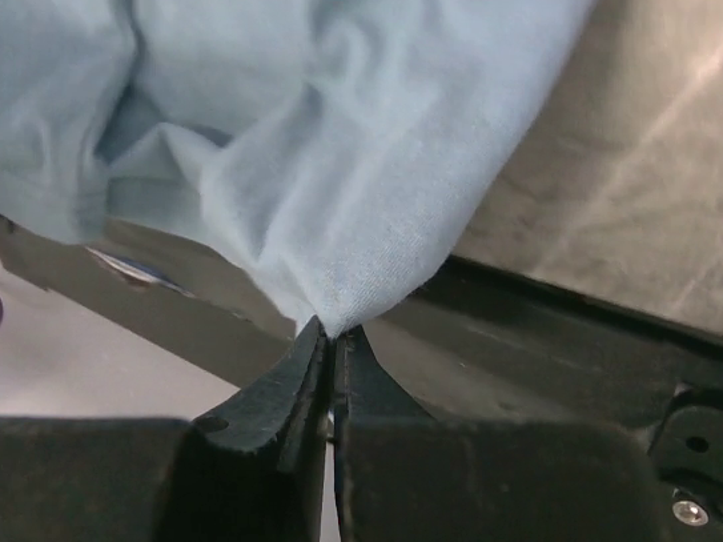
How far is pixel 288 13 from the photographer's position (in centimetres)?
18.2

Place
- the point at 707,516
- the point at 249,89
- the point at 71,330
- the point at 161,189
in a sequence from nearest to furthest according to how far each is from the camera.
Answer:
1. the point at 707,516
2. the point at 249,89
3. the point at 161,189
4. the point at 71,330

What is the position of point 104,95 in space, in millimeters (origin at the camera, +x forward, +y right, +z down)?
(220, -110, -75)

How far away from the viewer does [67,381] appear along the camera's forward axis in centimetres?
44.6

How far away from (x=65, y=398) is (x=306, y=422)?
0.463 m

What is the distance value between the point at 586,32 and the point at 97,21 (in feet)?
0.643

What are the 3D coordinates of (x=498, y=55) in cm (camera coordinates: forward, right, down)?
(14.7, 3.9, -6.1)

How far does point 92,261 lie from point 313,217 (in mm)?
229

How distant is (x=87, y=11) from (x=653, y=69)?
0.719 ft

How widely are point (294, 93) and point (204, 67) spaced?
0.047 m

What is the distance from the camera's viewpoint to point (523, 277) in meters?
0.184

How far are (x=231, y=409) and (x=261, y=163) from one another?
0.123m

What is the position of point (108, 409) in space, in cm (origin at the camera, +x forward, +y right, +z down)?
(42.2, -20.6, 11.3)

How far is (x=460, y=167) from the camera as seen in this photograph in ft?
0.485

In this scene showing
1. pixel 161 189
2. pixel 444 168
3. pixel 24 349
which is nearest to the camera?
pixel 444 168

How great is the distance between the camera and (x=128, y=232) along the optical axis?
0.970 ft

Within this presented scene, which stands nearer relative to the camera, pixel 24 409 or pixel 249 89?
pixel 249 89

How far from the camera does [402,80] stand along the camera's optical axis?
165 mm

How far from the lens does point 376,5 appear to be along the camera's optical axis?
0.168m

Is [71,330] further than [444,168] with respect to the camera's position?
Yes

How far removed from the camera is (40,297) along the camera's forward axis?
15.83 inches

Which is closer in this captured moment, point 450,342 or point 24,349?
point 450,342

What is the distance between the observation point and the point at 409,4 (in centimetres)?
16.1
